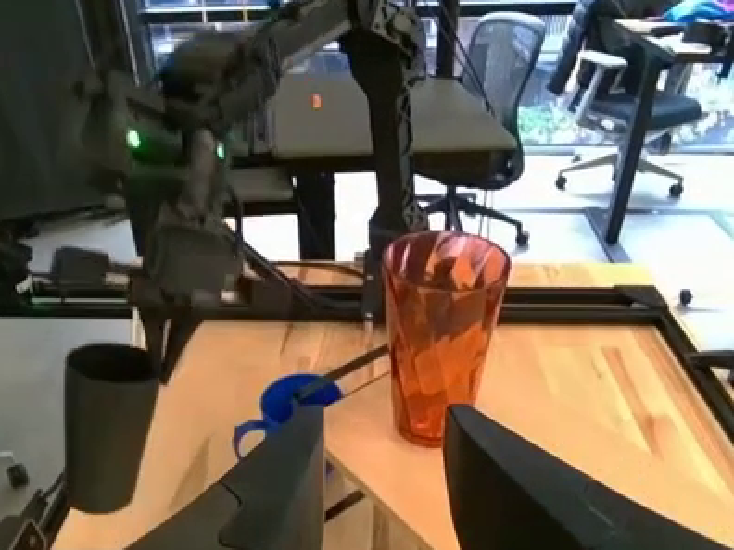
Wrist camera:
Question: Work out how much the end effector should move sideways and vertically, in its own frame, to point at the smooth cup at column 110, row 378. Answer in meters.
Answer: left by 0.187, down by 0.147

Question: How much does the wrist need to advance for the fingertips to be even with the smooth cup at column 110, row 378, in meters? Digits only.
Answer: 0.329

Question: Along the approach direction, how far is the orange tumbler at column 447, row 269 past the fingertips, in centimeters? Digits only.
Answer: 35.3

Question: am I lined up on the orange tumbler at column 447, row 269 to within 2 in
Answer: No.

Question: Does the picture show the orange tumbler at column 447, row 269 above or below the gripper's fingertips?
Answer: Above.

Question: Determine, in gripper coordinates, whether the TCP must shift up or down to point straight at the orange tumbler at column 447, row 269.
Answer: down

